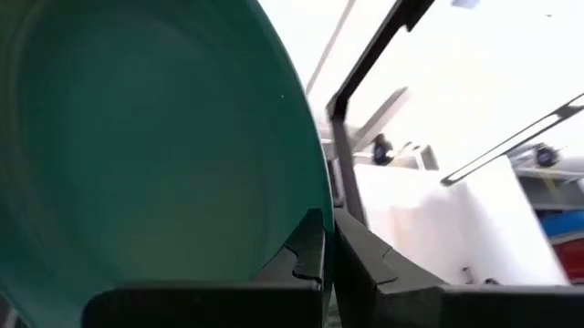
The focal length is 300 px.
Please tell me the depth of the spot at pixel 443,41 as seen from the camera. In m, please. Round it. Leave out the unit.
2.06
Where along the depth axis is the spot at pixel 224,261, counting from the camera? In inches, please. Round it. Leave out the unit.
6
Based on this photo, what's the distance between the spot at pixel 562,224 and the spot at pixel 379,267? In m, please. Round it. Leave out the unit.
3.79
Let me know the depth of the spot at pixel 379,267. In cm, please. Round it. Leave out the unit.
6
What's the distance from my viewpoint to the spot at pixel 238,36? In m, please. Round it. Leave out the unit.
0.11
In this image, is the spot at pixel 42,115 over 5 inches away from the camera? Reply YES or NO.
YES
